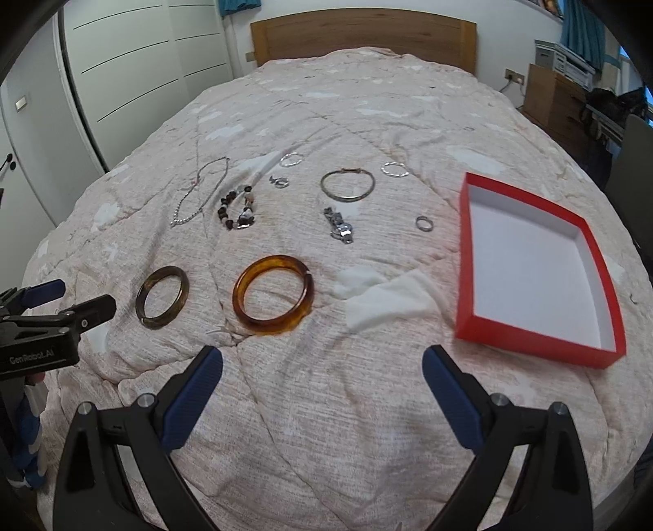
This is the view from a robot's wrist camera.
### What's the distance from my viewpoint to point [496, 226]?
24.4 centimeters

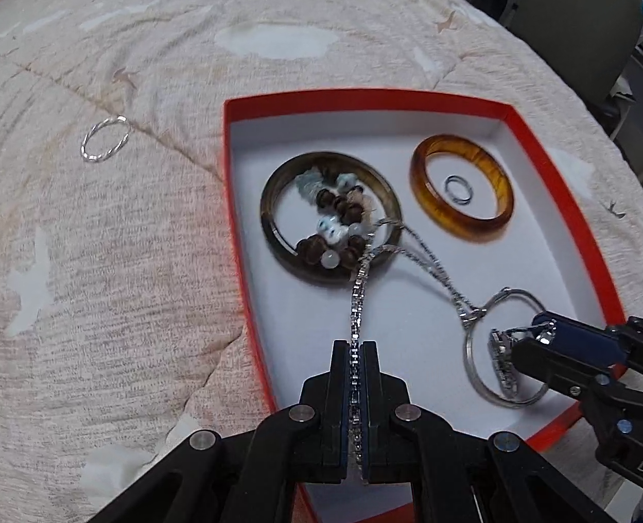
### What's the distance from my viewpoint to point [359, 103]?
17.1 centimeters

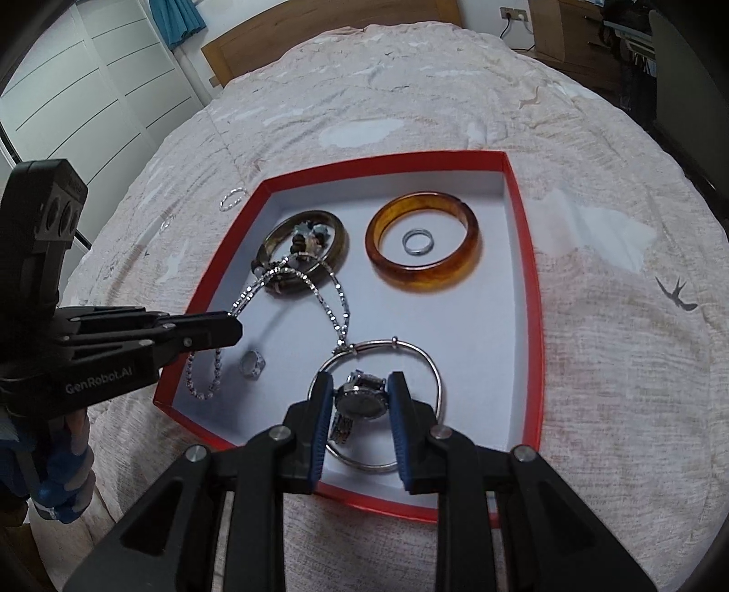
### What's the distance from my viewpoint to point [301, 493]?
6.3 centimeters

